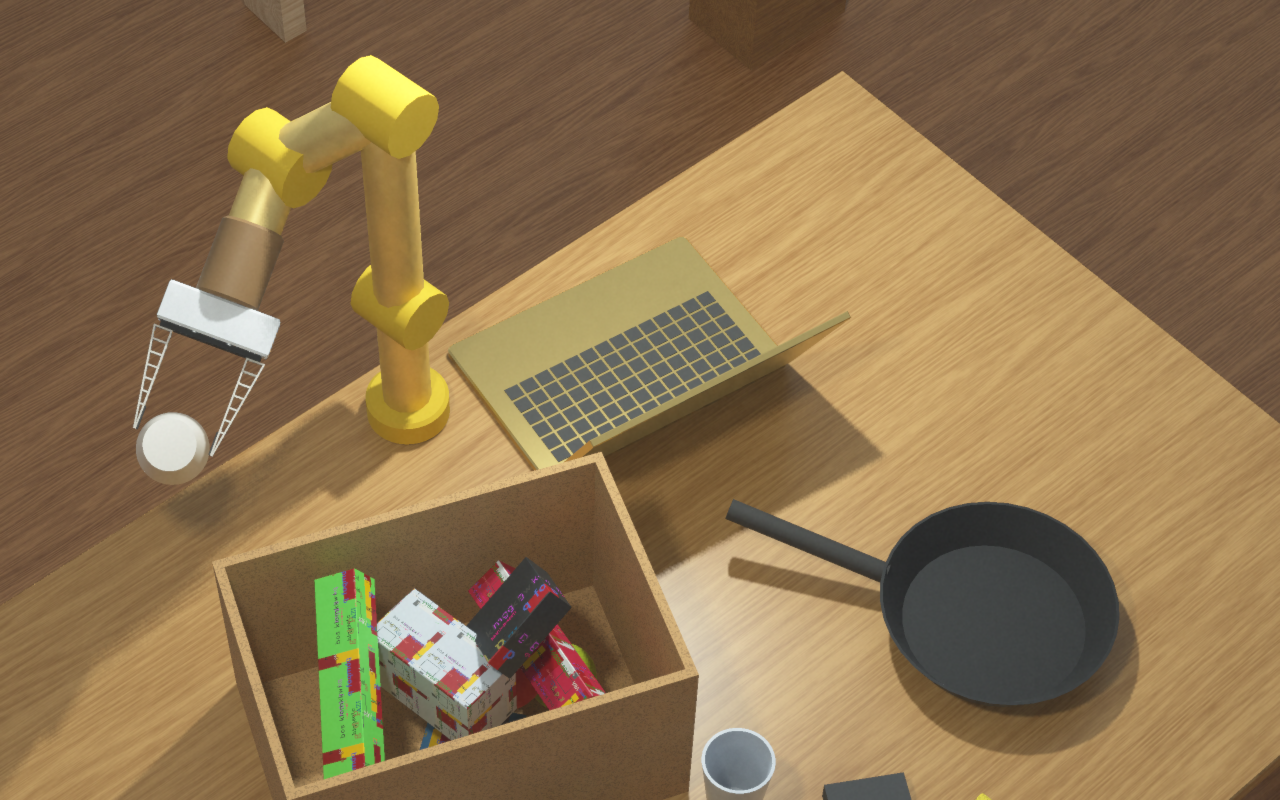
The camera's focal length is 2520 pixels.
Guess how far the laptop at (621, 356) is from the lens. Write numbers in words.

two hundred seventy-three centimetres

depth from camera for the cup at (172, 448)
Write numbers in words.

two hundred thirty centimetres

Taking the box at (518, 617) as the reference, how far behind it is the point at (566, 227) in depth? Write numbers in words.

one hundred fifty-seven centimetres

